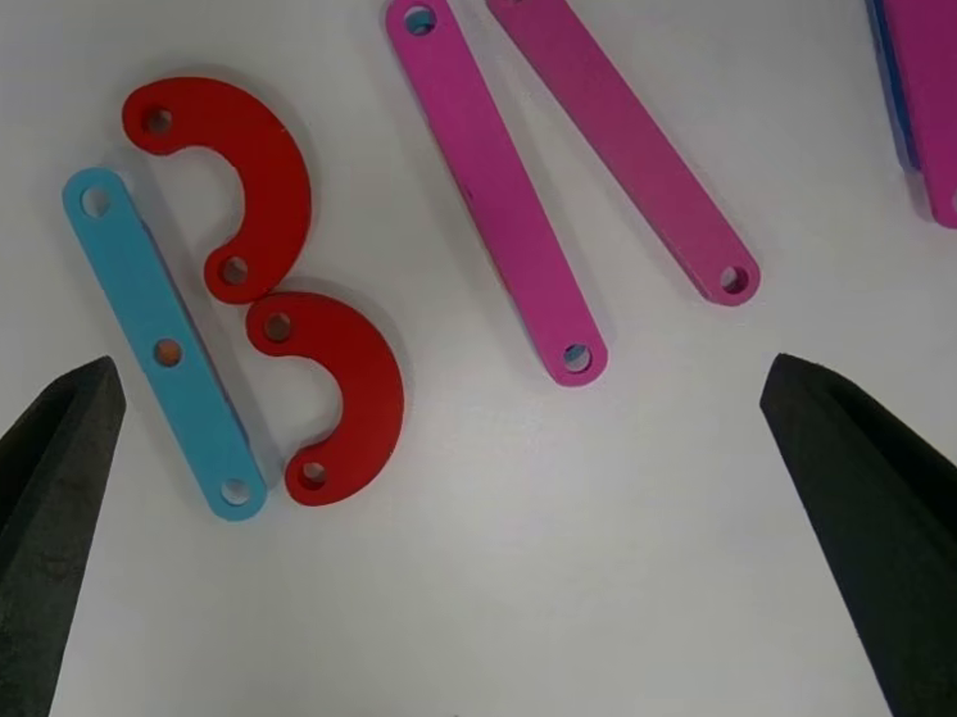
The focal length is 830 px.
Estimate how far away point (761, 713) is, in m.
0.302
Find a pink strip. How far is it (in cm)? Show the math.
Pixel: (450, 91)
Opposite edges: (465, 201), (527, 172)
Span in the image = sqrt((527 - 465)^2 + (201 - 172)^2) = 68 px
True span: about 2.1 cm
Distance from the camera = focal length * true span / span in the image = 830 * 2.1 / 68 = 25.6 cm
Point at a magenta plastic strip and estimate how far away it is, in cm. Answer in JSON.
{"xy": [952, 194], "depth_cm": 25.3}
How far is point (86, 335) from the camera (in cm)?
27.3
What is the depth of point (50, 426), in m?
0.103
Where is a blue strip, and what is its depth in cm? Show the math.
Pixel: (114, 239)
Opposite edges: (82, 171), (249, 516)
Span in the image = sqrt((249 - 82)^2 + (516 - 171)^2) = 383 px
True span: about 12.0 cm
Distance from the camera = focal length * true span / span in the image = 830 * 12.0 / 383 = 26.0 cm
